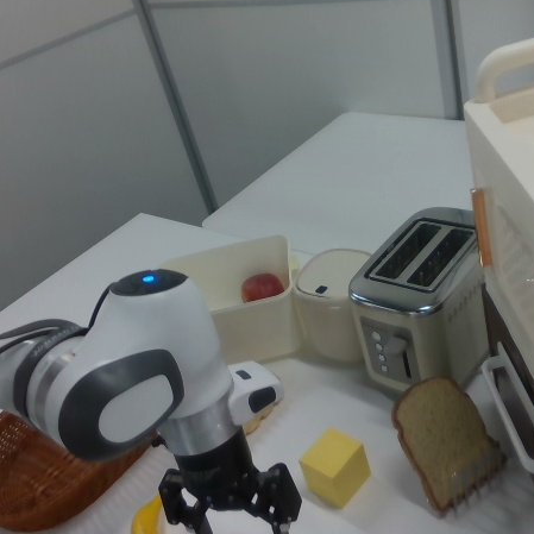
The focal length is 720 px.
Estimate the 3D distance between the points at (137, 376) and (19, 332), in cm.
15.4
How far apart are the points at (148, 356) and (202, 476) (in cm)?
16.7
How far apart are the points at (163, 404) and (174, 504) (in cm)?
21.3
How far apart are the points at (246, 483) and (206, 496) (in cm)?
4.7
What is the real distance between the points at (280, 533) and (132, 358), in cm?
29.4
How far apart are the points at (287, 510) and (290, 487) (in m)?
0.024
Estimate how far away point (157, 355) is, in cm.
63.8
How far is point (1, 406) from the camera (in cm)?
66.9
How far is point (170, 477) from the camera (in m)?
0.788
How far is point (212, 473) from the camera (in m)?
0.724
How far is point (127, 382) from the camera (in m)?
0.611
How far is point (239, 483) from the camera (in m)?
0.758
